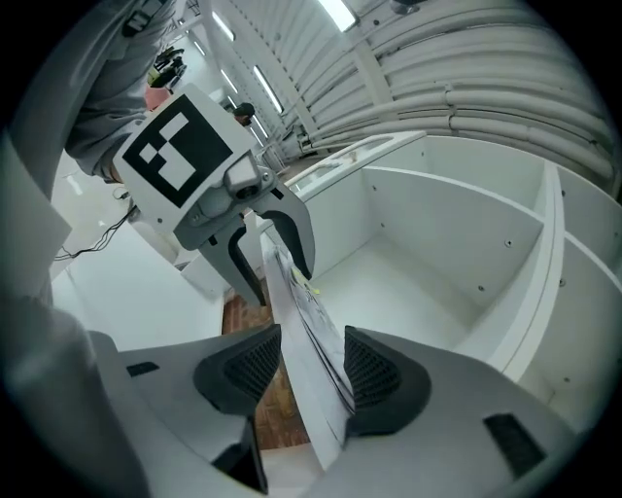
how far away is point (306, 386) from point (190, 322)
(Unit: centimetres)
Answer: 63
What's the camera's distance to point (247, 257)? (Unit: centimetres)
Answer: 67
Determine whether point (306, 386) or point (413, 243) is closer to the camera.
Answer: point (306, 386)
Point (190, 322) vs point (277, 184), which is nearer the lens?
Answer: point (277, 184)
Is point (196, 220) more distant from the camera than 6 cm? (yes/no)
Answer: Yes.
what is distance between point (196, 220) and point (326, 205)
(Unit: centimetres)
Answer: 31
